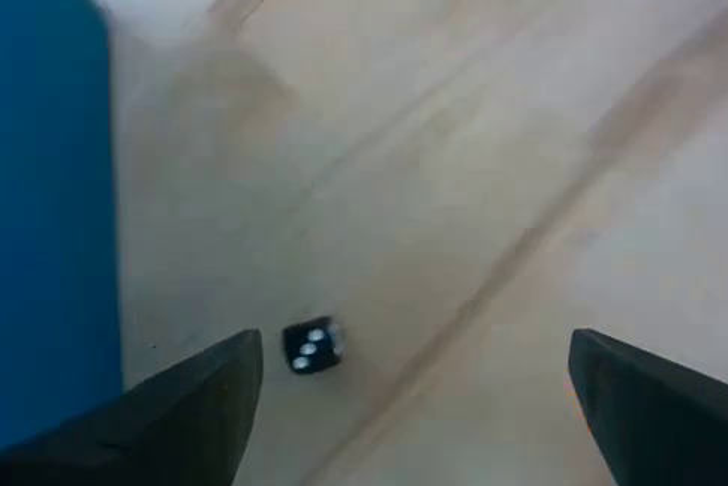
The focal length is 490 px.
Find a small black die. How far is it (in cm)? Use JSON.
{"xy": [309, 338], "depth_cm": 13.0}
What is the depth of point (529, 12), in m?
0.139
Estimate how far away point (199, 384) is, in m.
0.076
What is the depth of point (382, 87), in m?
0.142
